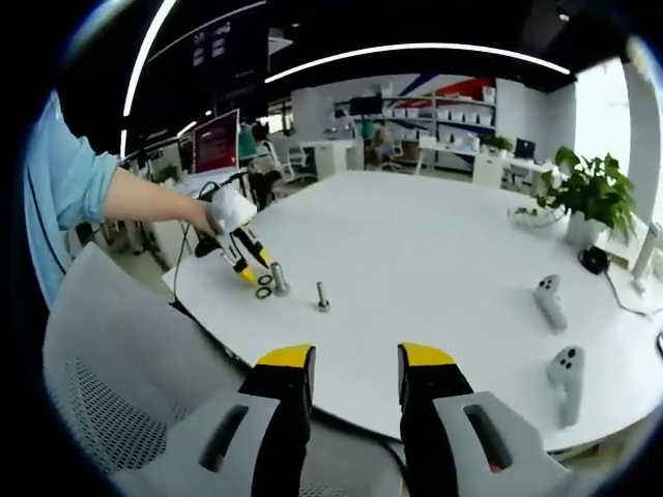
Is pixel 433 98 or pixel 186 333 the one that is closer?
pixel 186 333

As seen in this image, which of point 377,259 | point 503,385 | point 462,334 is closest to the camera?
point 503,385

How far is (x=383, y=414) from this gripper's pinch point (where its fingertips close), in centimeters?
16.4

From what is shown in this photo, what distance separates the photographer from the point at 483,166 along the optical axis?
2.277m

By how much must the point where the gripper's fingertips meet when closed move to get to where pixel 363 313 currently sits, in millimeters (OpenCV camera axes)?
(16, 52, 224)

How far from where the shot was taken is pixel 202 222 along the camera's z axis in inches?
12.98

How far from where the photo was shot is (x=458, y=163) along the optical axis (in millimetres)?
4565

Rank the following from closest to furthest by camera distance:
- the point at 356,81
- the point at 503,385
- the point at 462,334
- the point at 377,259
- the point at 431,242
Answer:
the point at 503,385 → the point at 462,334 → the point at 377,259 → the point at 431,242 → the point at 356,81

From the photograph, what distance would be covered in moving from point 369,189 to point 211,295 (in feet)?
2.440

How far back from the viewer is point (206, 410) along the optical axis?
0.046 meters

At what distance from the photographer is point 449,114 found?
4070mm

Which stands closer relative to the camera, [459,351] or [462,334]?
[459,351]

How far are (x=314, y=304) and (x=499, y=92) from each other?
5.855 meters

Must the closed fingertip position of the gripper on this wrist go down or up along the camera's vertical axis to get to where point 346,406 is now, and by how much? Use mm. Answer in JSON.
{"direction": "down", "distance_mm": 137}

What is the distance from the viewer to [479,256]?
0.456 metres

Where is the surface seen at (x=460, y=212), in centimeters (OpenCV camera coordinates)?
(38.9, -12.2, 67.3)

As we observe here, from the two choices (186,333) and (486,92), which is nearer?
(186,333)

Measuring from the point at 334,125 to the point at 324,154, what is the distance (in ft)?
6.793

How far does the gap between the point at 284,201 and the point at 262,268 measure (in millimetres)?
475

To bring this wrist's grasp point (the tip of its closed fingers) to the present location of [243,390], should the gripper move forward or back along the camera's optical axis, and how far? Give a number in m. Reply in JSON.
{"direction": "back", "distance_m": 0.065}

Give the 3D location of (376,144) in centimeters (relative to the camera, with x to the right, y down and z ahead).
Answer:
(61.9, -217.0, 418.1)

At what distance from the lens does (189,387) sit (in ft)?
0.686

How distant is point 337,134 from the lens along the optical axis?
4875 millimetres

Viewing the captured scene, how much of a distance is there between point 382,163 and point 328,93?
10.139 ft

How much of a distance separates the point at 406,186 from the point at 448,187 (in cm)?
20.5

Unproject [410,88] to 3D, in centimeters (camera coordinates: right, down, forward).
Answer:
(163.0, -408.9, 432.8)

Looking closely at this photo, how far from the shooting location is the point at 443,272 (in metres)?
0.419
